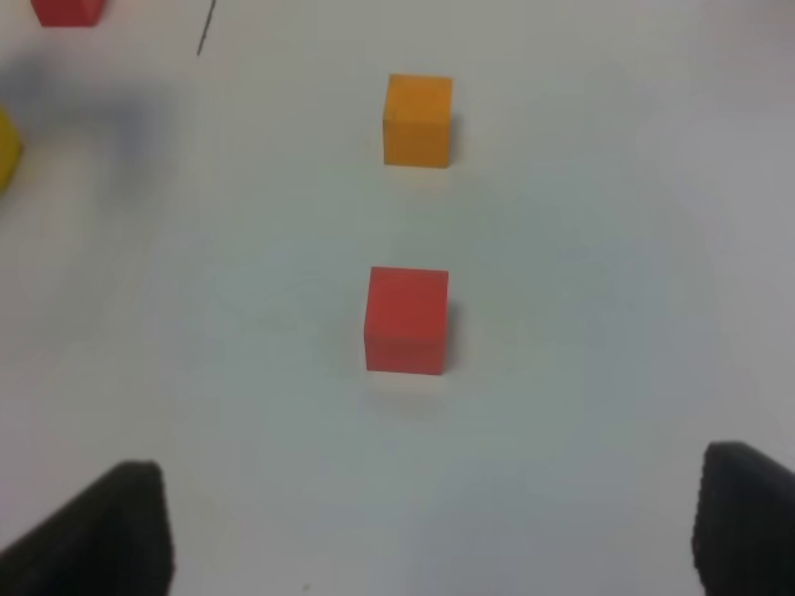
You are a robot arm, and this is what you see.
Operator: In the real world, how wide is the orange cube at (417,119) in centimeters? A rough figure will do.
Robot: approximately 4 cm
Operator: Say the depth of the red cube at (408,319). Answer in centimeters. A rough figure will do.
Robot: approximately 37 cm
